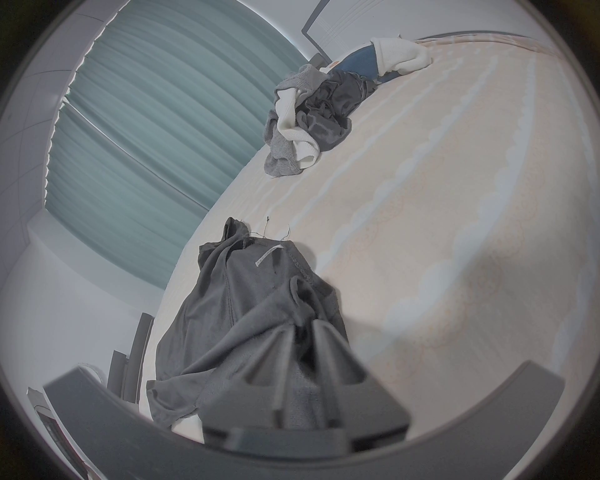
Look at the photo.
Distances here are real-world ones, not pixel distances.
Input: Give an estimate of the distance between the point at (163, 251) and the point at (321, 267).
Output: 2257 mm
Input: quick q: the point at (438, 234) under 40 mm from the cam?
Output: No
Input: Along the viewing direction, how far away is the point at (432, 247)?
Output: 78 mm
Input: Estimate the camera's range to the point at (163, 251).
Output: 1625 mm
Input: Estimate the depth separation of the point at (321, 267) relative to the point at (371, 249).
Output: 23 mm
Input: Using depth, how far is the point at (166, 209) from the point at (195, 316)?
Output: 1744 mm
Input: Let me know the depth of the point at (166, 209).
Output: 1389 mm
